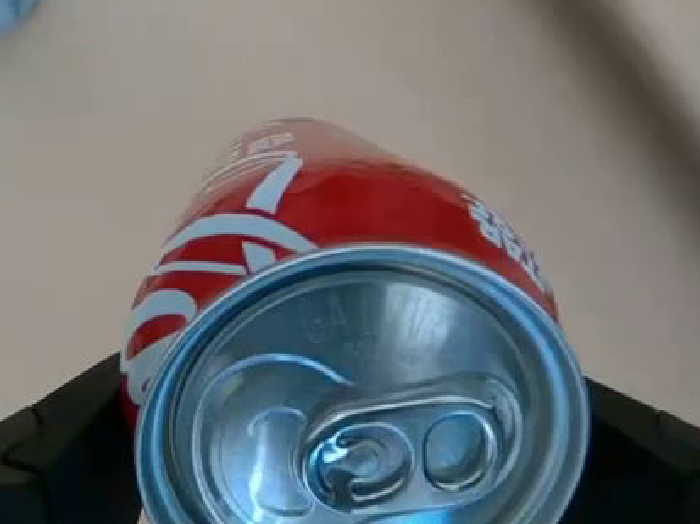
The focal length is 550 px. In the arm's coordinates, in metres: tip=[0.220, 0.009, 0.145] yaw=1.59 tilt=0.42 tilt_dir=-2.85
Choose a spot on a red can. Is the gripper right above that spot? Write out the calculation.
Red can: at (309, 190)
Where the gripper would land: (332, 363)
Offset right in the image ≈ -0.002 m
Offset up in the image ≈ 0.028 m
Image right, in the arm's axes = (cos(yaw), sin(yaw)) = (cos(1.59), sin(1.59)) = (-0.019, 1.000)
Image up, in the arm's axes = (-sin(yaw), cos(yaw)) = (-1.000, -0.019)
Move = offset right · image right + offset up · image up = -0.002 · (-0.019, 1.000) + 0.028 · (-1.000, -0.019) = (-0.028, -0.003) m
Goal = tip + move = (0.220, 0.009) + (-0.028, -0.003) = (0.192, 0.006) m
Distance to move = √((-0.028)² + (-0.003)²) = 0.028 m
Lined up (within 0.02 m)? 0.028 ≥ 0.02, so no
